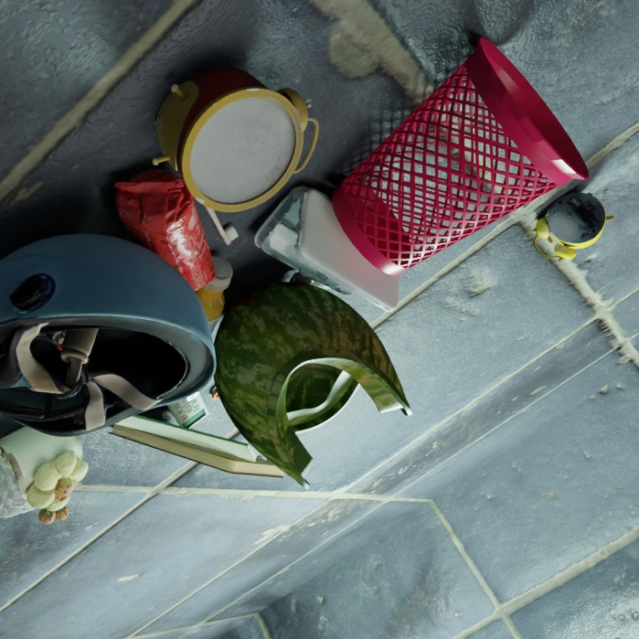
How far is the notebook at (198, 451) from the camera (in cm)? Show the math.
Edges: (112, 427), (282, 470)
Physical size ≈ 26.1 cm
Apparent size = √((282 − 112)² + (470 − 427)²) = 175 px
Focal length ≈ 840 px
Distance from the camera = focal length × physical size / apparent size = 840 × 26.1 / 175 = 125.3 cm
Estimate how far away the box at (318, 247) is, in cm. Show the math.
Edges: (262, 224), (398, 299)
Physical size ≈ 18.5 cm
Apparent size = √((398 − 262)² + (299 − 224)²) = 155 px
Distance from the camera = focal length × physical size / apparent size = 840 × 18.5 / 155 = 100.3 cm
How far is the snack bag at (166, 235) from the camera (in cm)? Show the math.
Edges: (137, 174), (203, 287)
Physical size ≈ 13.4 cm
Apparent size = √((203 − 137)² + (287 − 174)²) = 131 px
Distance from the camera = focal length × physical size / apparent size = 840 × 13.4 / 131 = 85.9 cm
